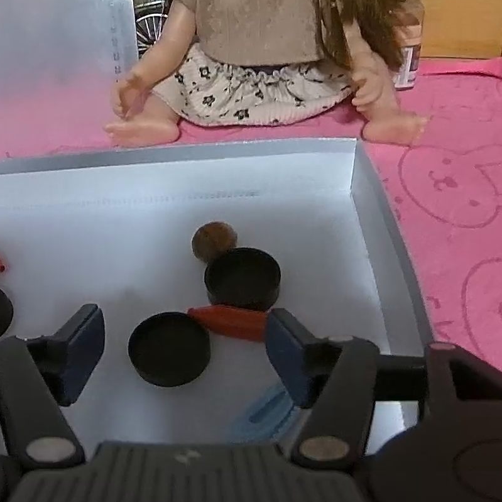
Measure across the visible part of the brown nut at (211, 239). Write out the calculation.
Physical size ≈ 2.2 cm
Edge pixels: (192, 251), (232, 228)
Size in pixels = √((232 - 192)² + (251 - 228)²) = 46 px
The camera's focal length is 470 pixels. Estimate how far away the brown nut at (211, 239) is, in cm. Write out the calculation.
Depth = focal length × physical size / size in pixels = 470 × 2.2 / 46 = 22.5 cm
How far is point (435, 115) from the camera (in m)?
0.312
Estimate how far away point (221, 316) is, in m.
0.191
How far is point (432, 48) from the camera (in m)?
0.364
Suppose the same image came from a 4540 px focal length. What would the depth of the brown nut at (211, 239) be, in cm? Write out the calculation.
Depth = focal length × physical size / size in pixels = 4540 × 2.2 / 46 = 217.1 cm
